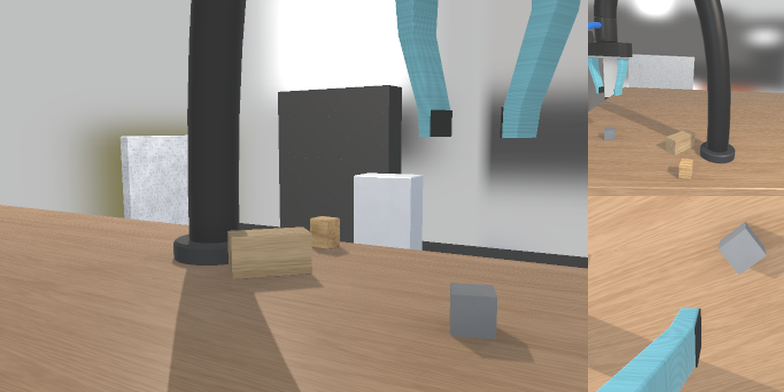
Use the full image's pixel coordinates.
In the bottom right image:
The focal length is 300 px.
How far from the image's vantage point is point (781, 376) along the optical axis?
1.044 feet

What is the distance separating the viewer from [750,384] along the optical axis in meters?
0.329

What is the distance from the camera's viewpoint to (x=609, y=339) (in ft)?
1.090

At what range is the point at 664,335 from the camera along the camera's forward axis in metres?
0.129

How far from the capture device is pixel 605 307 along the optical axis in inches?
12.45

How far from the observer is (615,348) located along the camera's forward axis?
33.6 centimetres

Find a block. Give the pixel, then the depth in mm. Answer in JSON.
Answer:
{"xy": [742, 248], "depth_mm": 238}

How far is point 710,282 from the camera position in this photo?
11.27 inches
